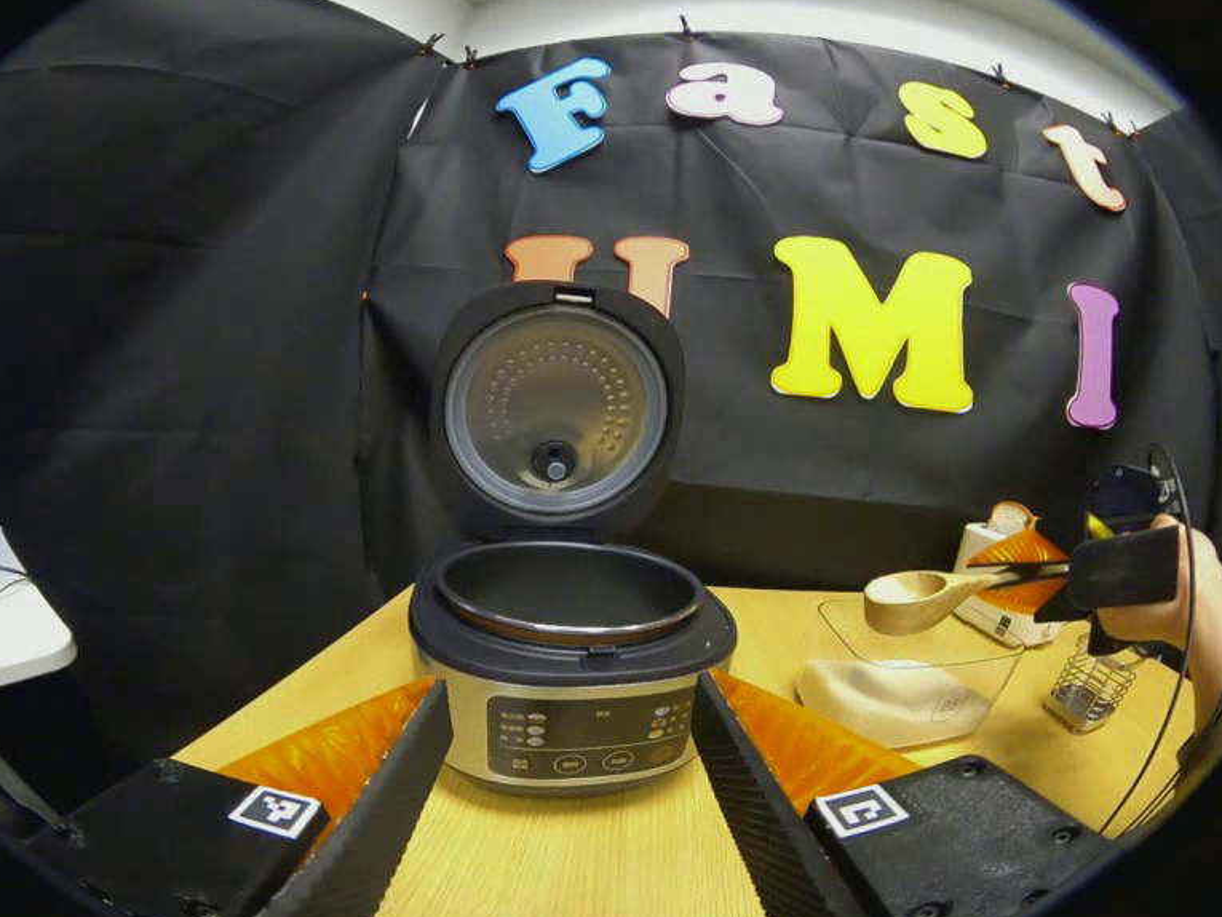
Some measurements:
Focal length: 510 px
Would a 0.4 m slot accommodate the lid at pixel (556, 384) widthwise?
yes

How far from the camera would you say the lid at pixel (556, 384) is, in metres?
0.41 m

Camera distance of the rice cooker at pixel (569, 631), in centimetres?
25 cm

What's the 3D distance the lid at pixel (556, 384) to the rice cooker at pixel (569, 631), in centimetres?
24 cm

